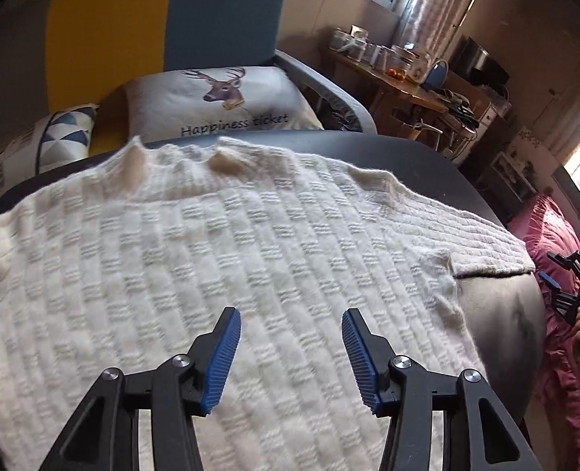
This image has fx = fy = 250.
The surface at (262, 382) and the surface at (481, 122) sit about 212.9 centimetres from each other.
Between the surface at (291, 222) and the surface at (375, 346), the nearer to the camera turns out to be the surface at (375, 346).
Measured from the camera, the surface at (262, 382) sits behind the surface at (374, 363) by 6.2 centimetres.
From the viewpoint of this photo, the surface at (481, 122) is 134.0 centimetres away.
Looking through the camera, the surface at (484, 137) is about 168.4 centimetres away.
